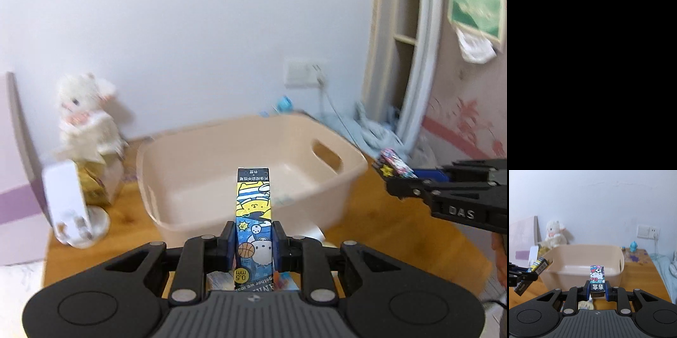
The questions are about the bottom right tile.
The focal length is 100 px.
Operator: What's the depth of the wall socket at <648, 232> in this frame?
[a] 3.322 m
[b] 1.039 m
[c] 1.858 m
[d] 0.581 m
Robot: [d]
Operator: How far is it from the spot at pixel <583, 284> over to the Hello Kitty box at <597, 275>?
[a] 0.080 m
[b] 0.130 m
Robot: [b]
Operator: Measure the straight-line distance from the cartoon box at <539, 266> to the wall socket at <648, 232>.
[a] 0.193 m
[b] 0.358 m
[c] 0.663 m
Robot: [c]
